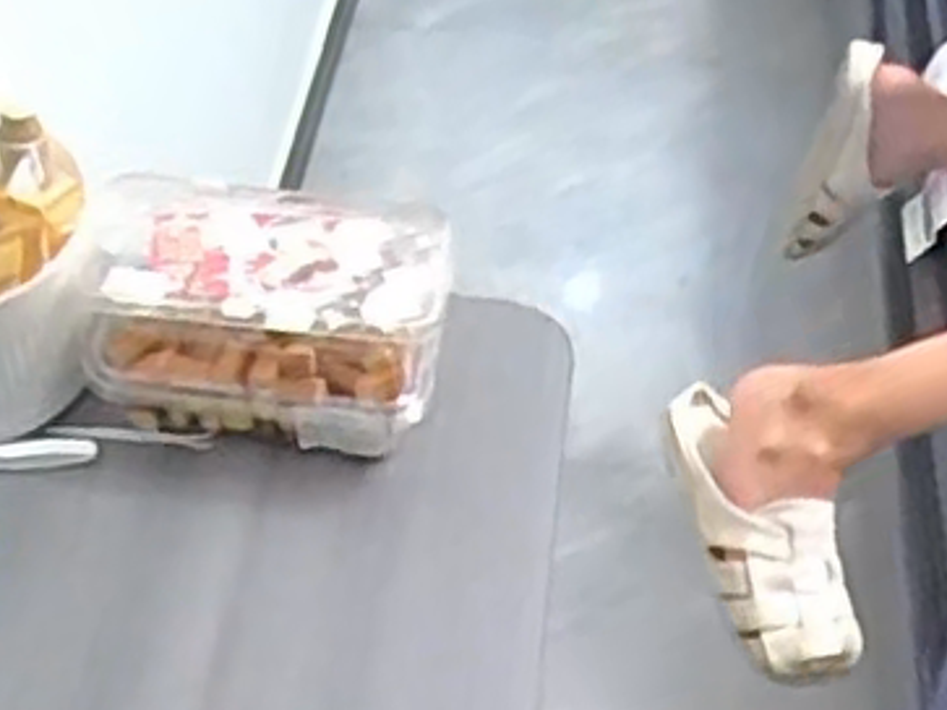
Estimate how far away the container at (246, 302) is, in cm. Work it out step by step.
Endpoints: (92, 291), (441, 343)
Real size ≈ 15.6 cm
Size in pixels = √((441 − 92)² + (343 − 291)²) = 353 px
Focal length ≈ 1530 px
Distance = focal length × real size ÷ size in pixels = 1530 × 15.6 ÷ 353 = 67.6 cm
